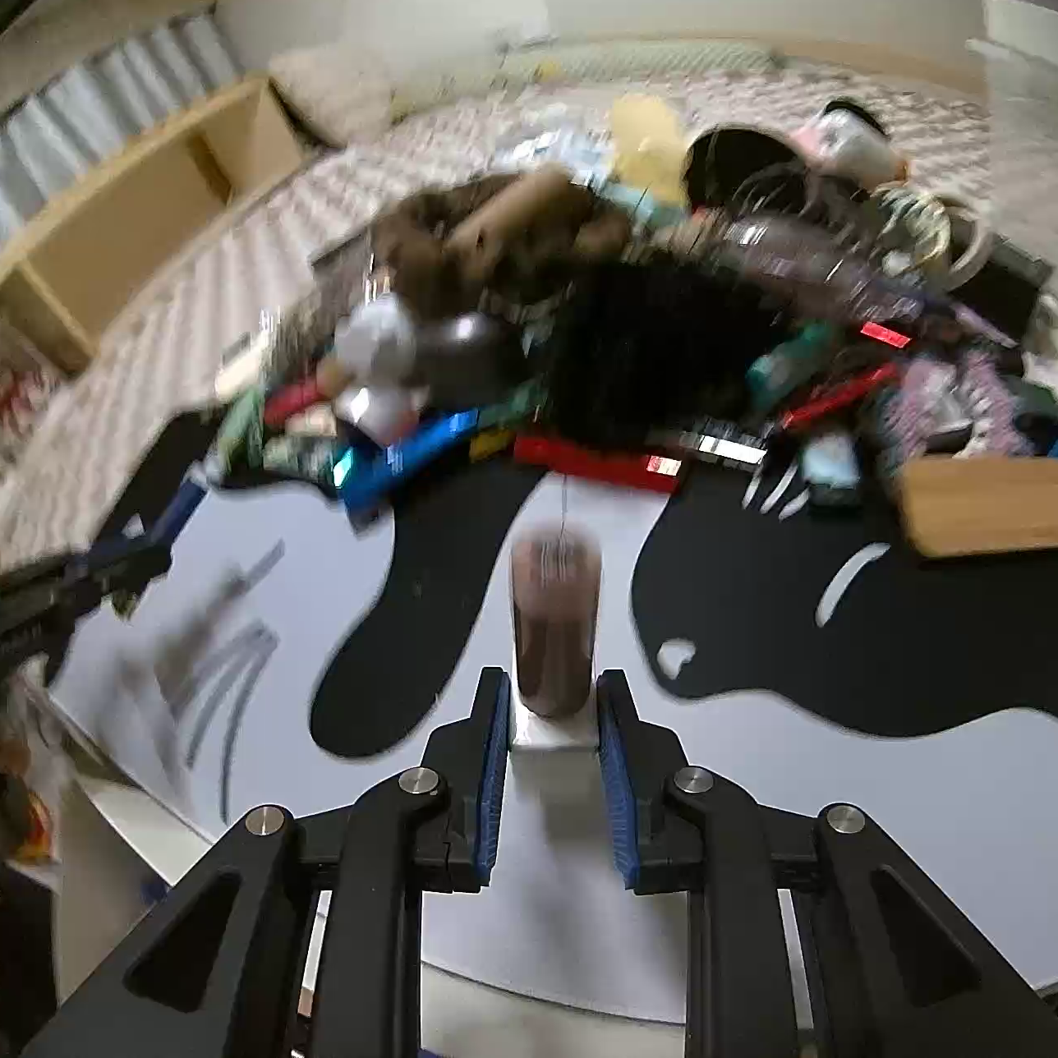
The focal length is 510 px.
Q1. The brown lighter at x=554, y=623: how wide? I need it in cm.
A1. 1.7 centimeters

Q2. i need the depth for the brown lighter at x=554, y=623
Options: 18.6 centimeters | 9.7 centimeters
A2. 9.7 centimeters

